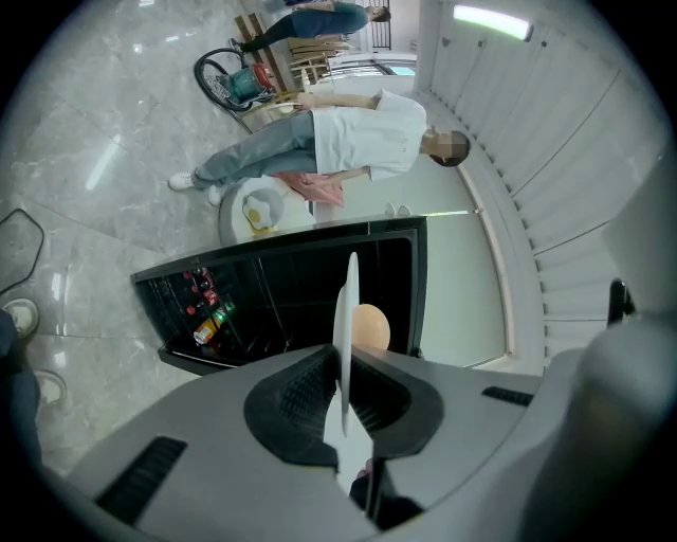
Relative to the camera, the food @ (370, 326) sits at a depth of 12.2 cm.
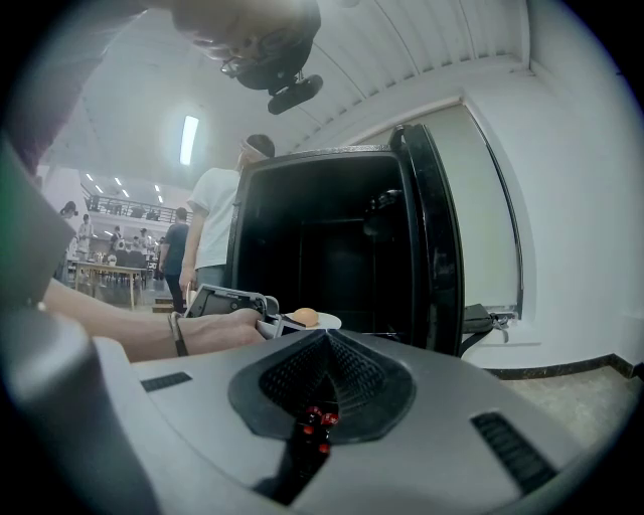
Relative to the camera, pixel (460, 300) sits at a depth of 14.5 cm.
